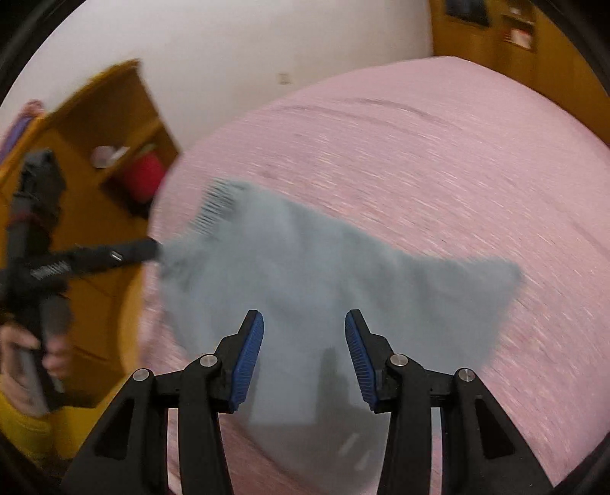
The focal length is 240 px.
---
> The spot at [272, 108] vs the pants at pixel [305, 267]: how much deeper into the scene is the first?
23.1 centimeters
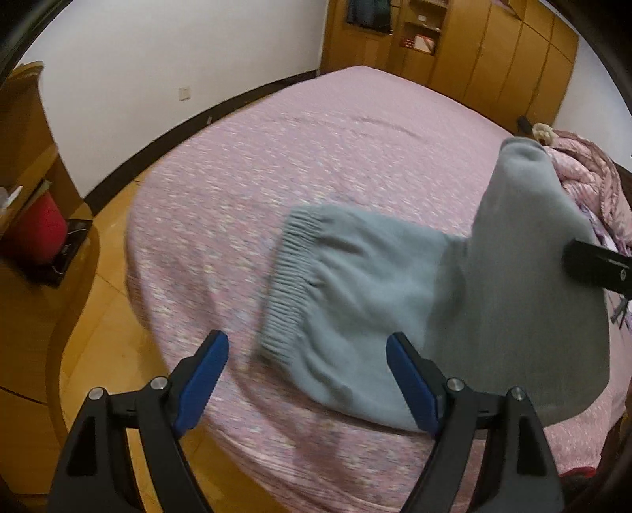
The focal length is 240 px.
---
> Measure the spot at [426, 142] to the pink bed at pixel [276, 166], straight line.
27.4 centimeters
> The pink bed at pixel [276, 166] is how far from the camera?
25.5 centimeters
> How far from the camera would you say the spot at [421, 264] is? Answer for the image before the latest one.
17.0 centimeters
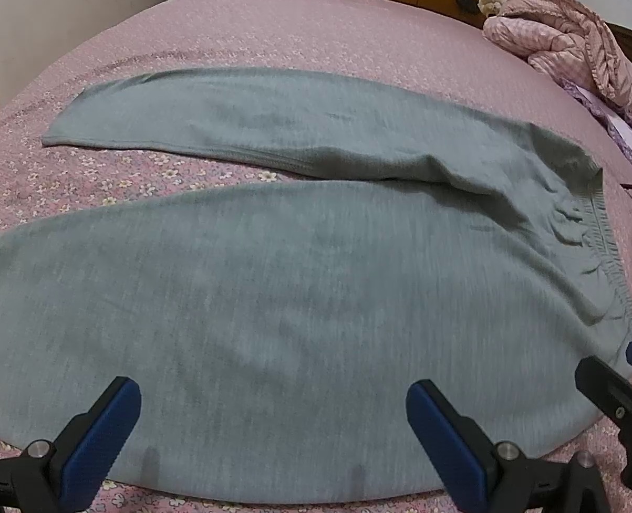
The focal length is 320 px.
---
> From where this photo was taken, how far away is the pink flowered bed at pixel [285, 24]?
47.0 centimeters
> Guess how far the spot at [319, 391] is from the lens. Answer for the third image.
13.8 centimeters
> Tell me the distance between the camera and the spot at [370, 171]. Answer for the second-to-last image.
26.7 centimeters
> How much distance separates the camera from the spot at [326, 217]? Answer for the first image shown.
21.7 centimeters
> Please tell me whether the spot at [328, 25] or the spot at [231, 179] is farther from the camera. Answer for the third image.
the spot at [328, 25]
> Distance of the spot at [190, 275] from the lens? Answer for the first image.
22.1 centimeters
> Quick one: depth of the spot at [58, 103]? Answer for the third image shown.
26.1 centimeters
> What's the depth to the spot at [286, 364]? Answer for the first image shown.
15.7 centimeters
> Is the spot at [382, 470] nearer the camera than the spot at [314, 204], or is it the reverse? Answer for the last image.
the spot at [382, 470]
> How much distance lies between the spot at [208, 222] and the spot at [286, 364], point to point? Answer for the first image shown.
18.0 centimeters
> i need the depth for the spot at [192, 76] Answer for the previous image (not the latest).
90.3 centimeters
